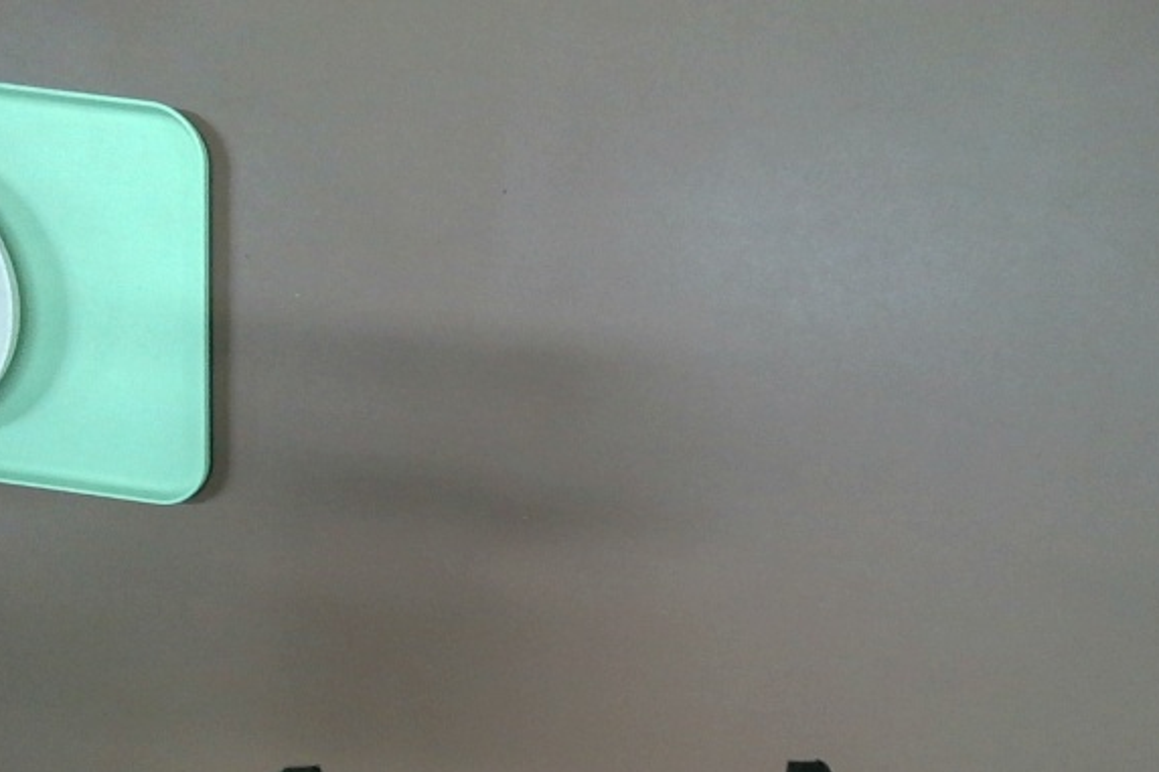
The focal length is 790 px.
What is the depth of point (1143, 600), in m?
0.52
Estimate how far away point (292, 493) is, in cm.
55.3
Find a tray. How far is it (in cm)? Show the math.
Location: (88, 183)
Edge pixels: (83, 96), (83, 491)
Apparent span = 491 - 96 = 395 px
True span ~ 26.5 cm
Depth = focal length * true span / apparent span = 790 * 26.5 / 395 = 53.0 cm
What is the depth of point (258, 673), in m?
0.59
